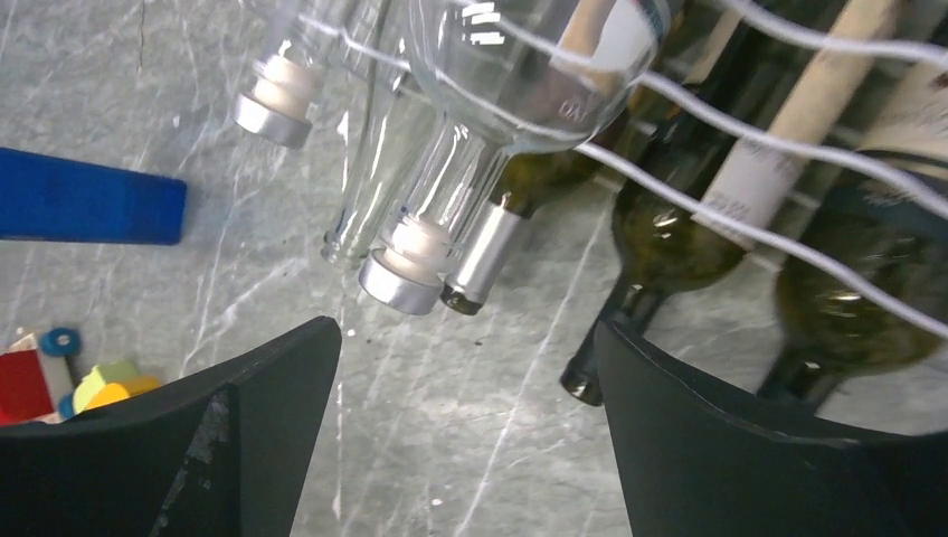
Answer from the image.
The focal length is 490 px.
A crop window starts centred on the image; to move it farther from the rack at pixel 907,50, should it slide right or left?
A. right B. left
B. left
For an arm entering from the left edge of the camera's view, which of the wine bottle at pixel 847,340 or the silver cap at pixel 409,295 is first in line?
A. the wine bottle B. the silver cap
B. the silver cap
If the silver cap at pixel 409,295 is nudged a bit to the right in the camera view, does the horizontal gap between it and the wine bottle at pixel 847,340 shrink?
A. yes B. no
A. yes
